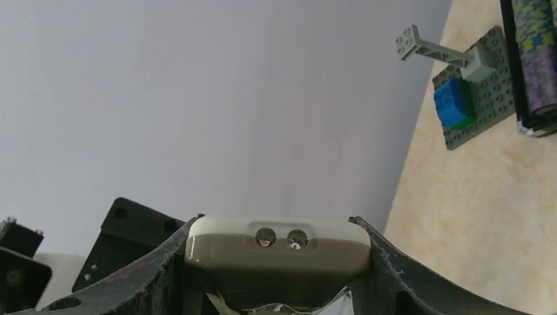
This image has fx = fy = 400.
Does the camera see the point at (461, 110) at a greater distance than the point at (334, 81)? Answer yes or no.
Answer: No
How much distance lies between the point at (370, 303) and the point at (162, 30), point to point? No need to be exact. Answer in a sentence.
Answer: The distance from the point at (370, 303) to the point at (162, 30) is 21 in.
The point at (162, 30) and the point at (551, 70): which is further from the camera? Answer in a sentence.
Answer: Between the point at (162, 30) and the point at (551, 70), the object deeper in the scene is the point at (162, 30).
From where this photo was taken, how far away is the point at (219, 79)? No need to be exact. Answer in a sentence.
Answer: From where the picture was taken, the point at (219, 79) is about 24 in away.
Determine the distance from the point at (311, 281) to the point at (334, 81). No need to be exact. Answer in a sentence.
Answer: The real-world distance between the point at (311, 281) and the point at (334, 81) is approximately 23 in.
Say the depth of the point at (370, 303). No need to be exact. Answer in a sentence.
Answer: The point at (370, 303) appears at a camera distance of 4 in.
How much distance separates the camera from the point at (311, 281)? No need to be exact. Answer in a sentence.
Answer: The estimated depth of the point at (311, 281) from the camera is 4 in.
